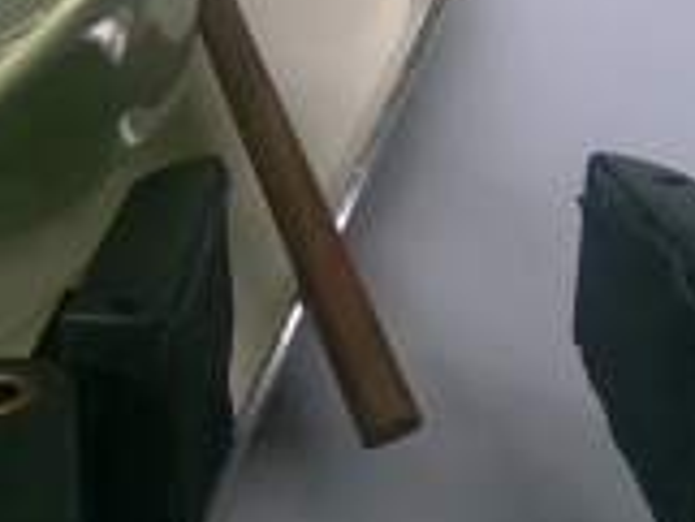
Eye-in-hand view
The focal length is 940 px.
- the surface at (x=62, y=66) → the surface at (x=174, y=481) length: 0.035 m
- estimated depth of the surface at (x=325, y=481): 0.127 m
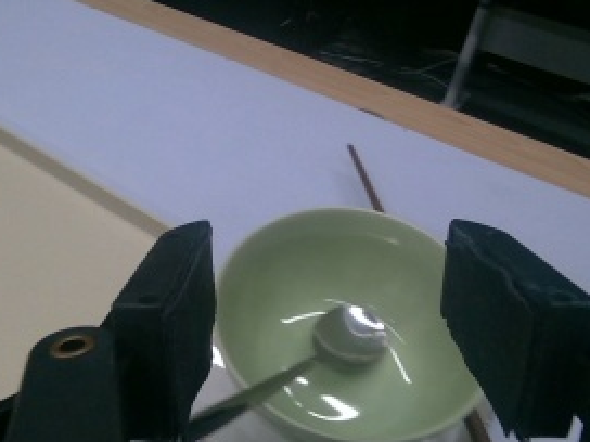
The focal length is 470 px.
- the bowl located at (x=339, y=291) → the surface at (x=586, y=248) length: 0.202 m
- estimated depth of the bowl located at (x=339, y=291): 0.262 m
